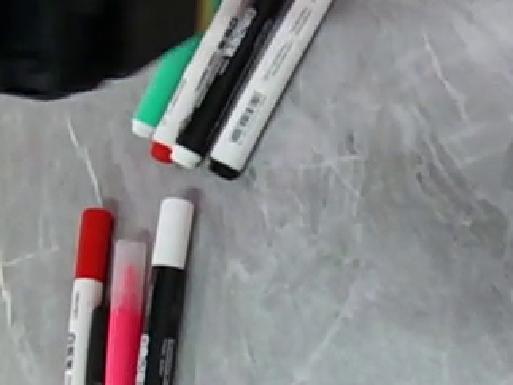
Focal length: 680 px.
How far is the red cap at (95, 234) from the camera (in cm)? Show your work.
True span ≈ 3.6 cm
Edge pixels: (90, 279), (98, 209)
Span in the image = √((98 − 90)² + (279 − 209)²) = 70 px
Depth = focal length × true span / span in the image = 680 × 3.6 / 70 = 35.0 cm
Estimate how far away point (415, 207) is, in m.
0.24
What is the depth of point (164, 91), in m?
0.33
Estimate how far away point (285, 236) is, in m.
0.28
